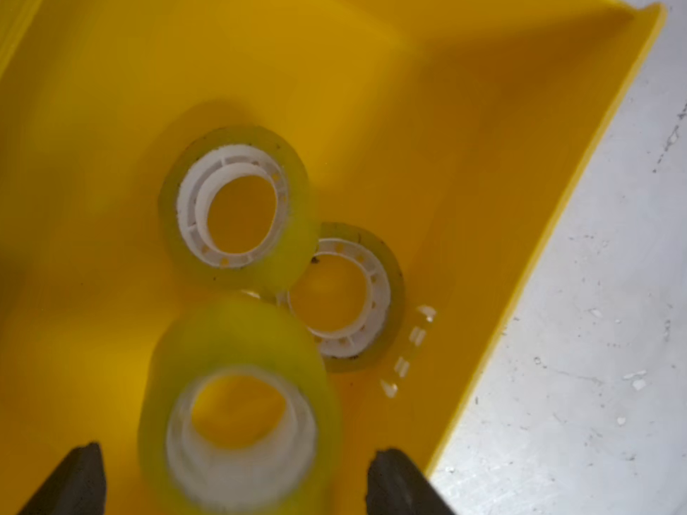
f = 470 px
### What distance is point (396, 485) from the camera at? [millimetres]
94 mm

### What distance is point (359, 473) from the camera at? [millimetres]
133 mm

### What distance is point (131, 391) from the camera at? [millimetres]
157 mm

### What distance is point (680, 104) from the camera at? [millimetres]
273 mm

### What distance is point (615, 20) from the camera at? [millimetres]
123 mm

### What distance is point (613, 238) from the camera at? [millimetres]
269 mm

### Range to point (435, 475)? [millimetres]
257 mm

